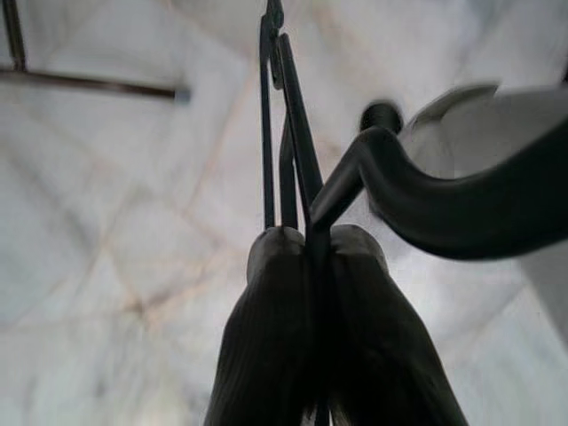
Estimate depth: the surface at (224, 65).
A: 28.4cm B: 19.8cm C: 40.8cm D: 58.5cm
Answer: D: 58.5cm
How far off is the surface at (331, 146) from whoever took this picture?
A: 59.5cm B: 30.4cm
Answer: A: 59.5cm
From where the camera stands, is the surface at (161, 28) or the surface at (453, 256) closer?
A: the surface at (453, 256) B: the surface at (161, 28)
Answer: A: the surface at (453, 256)
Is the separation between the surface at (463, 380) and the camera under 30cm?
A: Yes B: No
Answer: B: No
